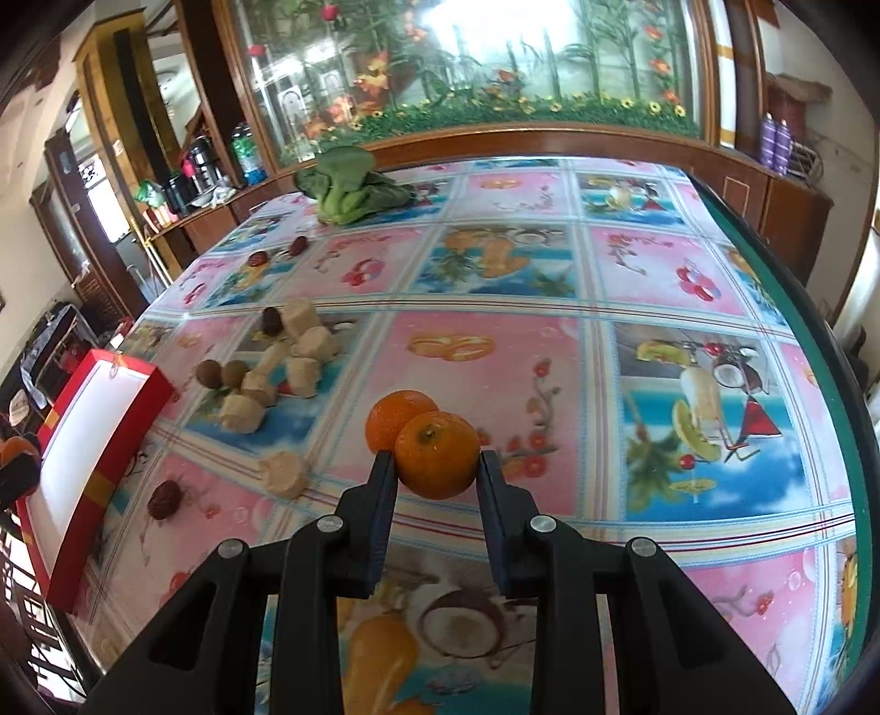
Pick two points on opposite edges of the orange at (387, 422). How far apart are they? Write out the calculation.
Real size ≈ 3.1 cm
Edge pixels: (366, 442), (421, 392)
Size in pixels = sqrt((421 - 366)^2 + (442 - 392)^2) = 74 px
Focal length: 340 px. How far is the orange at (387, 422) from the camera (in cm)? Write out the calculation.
Depth = focal length * real size / size in pixels = 340 * 3.1 / 74 = 14.2 cm
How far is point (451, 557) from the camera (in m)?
0.12
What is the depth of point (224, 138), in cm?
106.0
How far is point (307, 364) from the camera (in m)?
0.20
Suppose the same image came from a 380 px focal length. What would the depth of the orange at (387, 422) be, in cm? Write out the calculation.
Depth = focal length * real size / size in pixels = 380 * 3.1 / 74 = 15.9 cm
